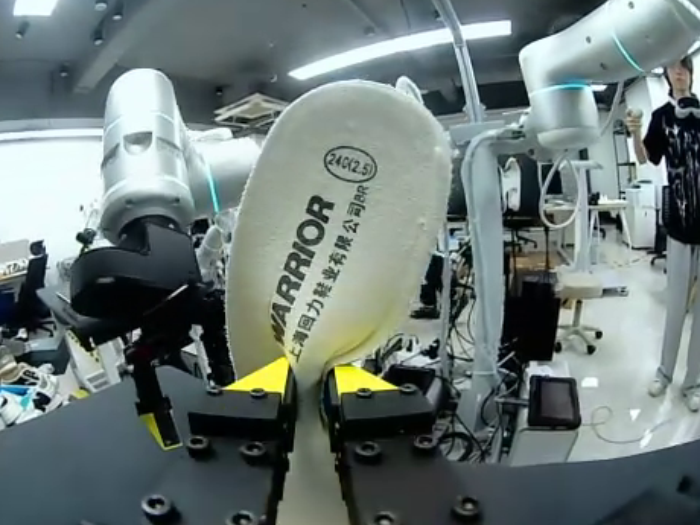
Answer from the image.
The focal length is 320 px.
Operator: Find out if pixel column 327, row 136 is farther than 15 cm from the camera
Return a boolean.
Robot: false
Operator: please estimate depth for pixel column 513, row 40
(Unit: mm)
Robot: 3476 mm
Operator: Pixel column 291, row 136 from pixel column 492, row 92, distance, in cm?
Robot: 617.4 cm
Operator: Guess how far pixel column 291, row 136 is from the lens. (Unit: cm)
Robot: 10.1 cm
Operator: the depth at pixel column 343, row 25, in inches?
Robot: 131.0 in
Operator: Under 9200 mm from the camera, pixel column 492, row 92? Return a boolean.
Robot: true
